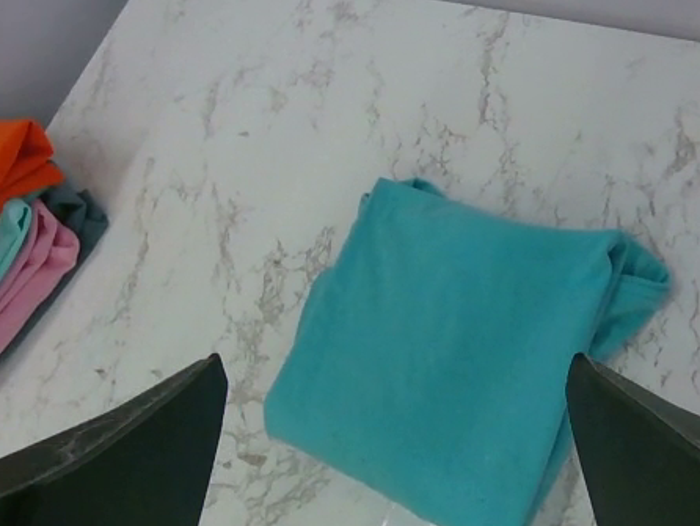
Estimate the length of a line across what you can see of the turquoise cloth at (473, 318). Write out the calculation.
Physical size ≈ 18.7 cm
Edge pixels: (377, 489), (526, 225)
Size in the image = √((526 - 377)² + (489 - 225)²) = 303 px
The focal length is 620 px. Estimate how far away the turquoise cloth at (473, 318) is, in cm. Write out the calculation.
Depth = focal length · physical size / size in the image = 620 · 18.7 / 303 = 38.3 cm
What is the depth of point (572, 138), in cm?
43.5
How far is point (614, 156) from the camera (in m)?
0.418
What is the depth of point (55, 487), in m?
0.078
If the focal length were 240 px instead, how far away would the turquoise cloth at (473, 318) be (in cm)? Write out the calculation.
Depth = focal length · physical size / size in the image = 240 · 18.7 / 303 = 14.8 cm
